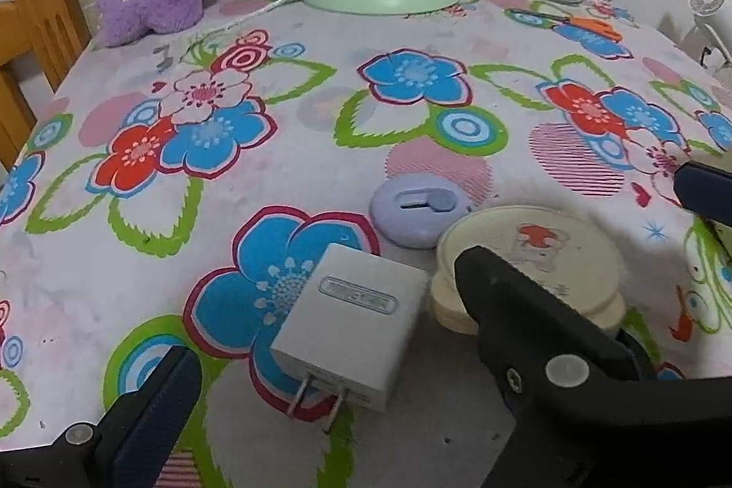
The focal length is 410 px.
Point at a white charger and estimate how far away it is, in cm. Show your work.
Pixel: (352, 326)
Edges: (292, 306), (404, 349)
Size in the image = √((404 − 292)² + (349 − 306)²) = 120 px
Actual size ≈ 3.8 cm
Depth = focal length × actual size / size in the image = 410 × 3.8 / 120 = 13.0 cm
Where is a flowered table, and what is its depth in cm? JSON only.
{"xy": [279, 122], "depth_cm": 23.1}
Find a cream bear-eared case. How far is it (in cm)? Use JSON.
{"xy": [533, 264], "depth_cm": 13.5}
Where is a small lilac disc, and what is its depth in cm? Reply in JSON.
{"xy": [415, 211], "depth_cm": 17.3}
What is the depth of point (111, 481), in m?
0.06
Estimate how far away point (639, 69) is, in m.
0.28
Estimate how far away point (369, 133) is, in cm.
22.0
